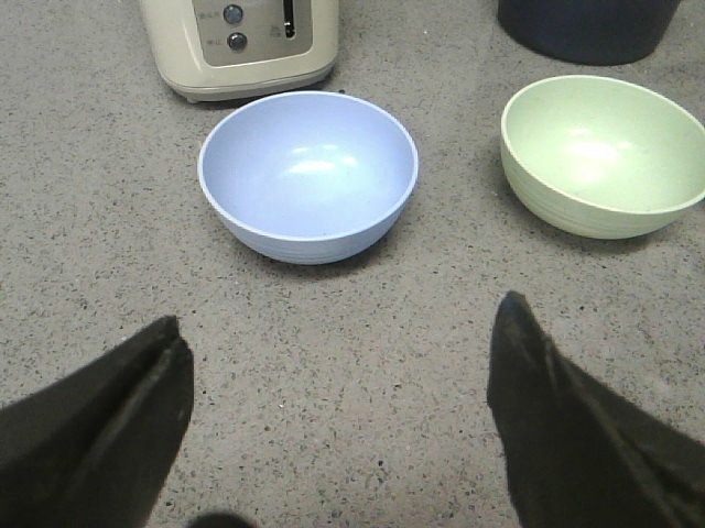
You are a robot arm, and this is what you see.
The real-world distance between point (584, 504) and point (567, 384) is approximately 0.7 inches.
The distance of point (362, 171) from point (185, 166) is about 5.3 inches.
Of point (10, 183) and point (481, 19), the shallower in depth is point (10, 183).
Of point (584, 504) and point (185, 166), the one in front from the camera's view is point (584, 504).
Point (564, 158) lies at roughly 15.9 inches from the camera.
The depth of point (362, 171) is 14.8 inches.
Relative to the camera, point (567, 384) sits at a depth of 3.4 inches.
distance from point (564, 158) to point (481, 19) is roughly 8.6 inches
